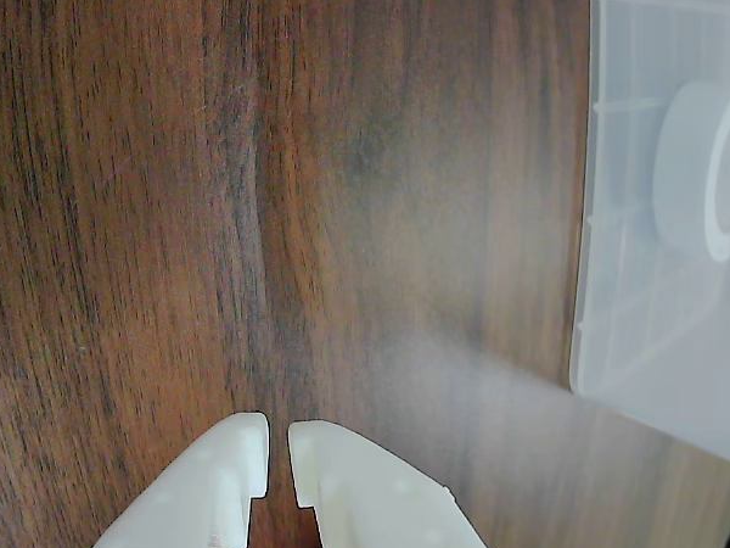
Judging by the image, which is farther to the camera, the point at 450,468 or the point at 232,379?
the point at 450,468

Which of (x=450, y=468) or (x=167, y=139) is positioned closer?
(x=167, y=139)

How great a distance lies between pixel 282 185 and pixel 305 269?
3.8 centimetres

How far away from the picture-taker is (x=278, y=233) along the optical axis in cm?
12.8

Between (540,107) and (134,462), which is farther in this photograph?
(540,107)

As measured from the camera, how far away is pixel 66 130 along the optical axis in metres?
0.093

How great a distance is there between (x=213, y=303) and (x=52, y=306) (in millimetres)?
51

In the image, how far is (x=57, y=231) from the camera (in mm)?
97

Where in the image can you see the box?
(629, 345)

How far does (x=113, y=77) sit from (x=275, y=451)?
0.544ft

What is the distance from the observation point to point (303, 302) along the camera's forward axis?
138 mm

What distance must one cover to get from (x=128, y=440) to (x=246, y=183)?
0.114 m

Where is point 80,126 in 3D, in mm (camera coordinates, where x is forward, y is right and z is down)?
(94, -94, -49)

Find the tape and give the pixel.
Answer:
(703, 173)

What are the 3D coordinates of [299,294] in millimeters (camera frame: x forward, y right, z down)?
(137, -30, 9)

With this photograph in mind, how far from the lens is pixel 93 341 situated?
0.350 ft

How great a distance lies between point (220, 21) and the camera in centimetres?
10.6

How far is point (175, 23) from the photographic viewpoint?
0.328 ft

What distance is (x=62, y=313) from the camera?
10.1 centimetres
